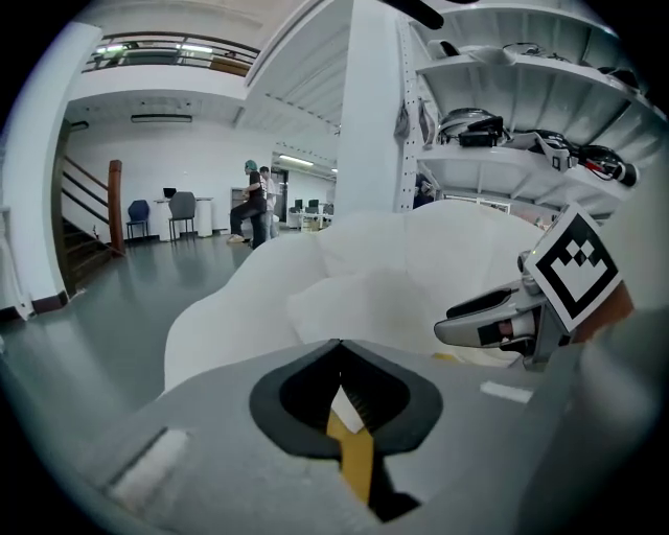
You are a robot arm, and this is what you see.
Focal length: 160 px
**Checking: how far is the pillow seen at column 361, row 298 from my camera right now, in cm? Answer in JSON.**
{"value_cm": 24.8}

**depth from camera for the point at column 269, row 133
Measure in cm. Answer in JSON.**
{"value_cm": 289.3}

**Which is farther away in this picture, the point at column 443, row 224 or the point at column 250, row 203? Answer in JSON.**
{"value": "point at column 250, row 203"}

